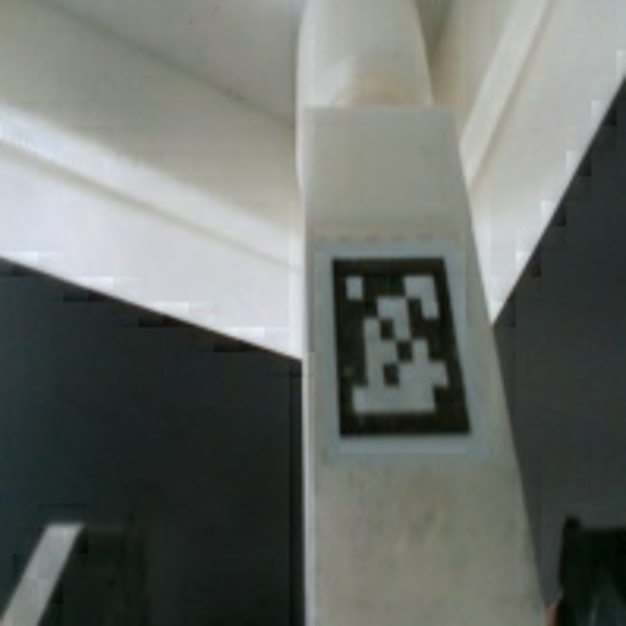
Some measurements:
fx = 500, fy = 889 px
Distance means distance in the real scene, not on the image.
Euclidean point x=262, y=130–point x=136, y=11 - 3.6 centimetres.
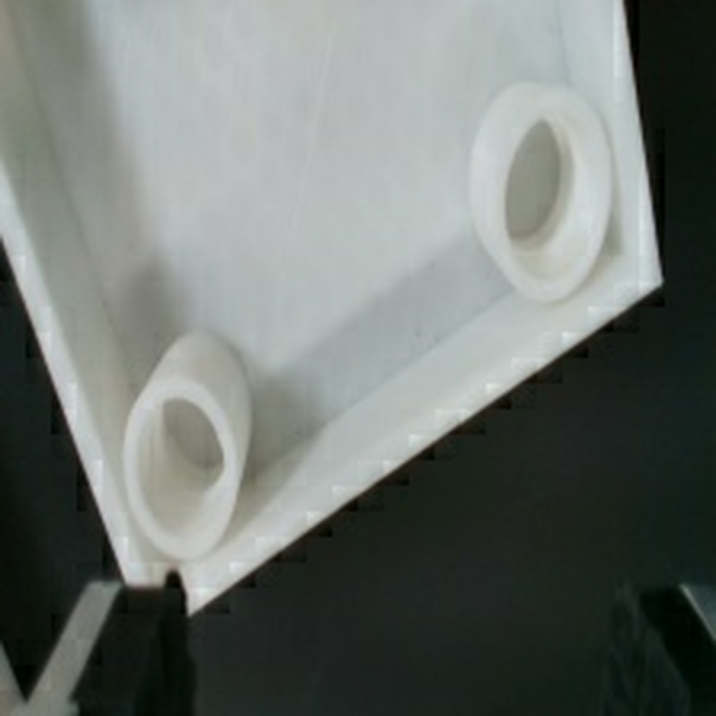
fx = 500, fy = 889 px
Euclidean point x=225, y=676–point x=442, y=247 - 12.1 centimetres.
